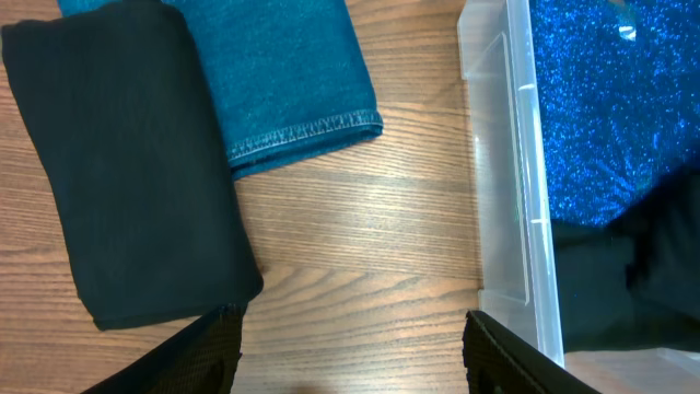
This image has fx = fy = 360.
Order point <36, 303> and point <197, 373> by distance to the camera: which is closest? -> point <197, 373>
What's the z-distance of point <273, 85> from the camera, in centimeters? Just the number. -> 28.2
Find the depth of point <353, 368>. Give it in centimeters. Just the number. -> 31.8
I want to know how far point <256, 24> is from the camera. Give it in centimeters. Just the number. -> 28.4
